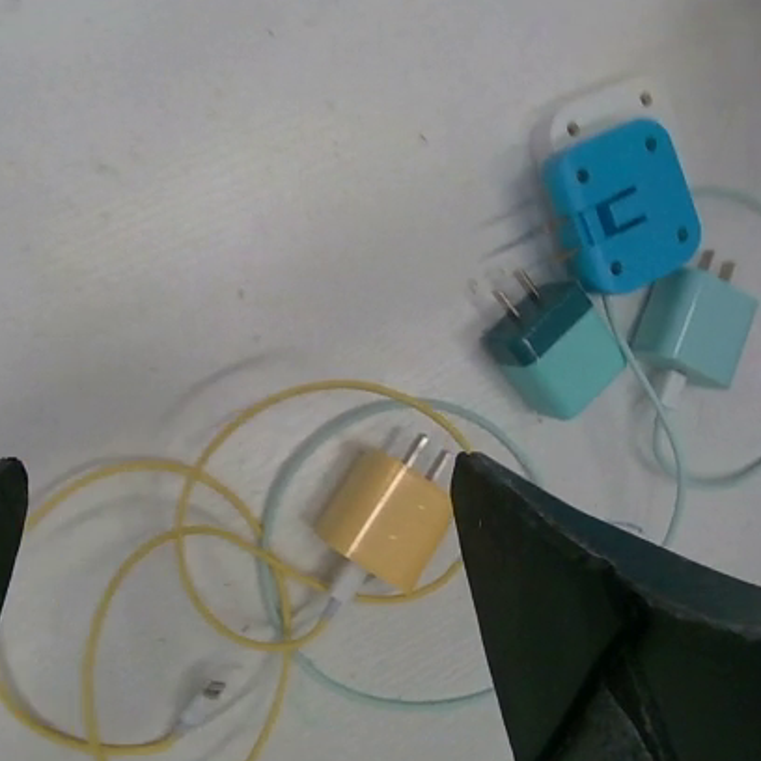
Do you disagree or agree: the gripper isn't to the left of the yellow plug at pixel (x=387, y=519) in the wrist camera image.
disagree

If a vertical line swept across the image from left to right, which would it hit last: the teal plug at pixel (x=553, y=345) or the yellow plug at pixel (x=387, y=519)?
the teal plug

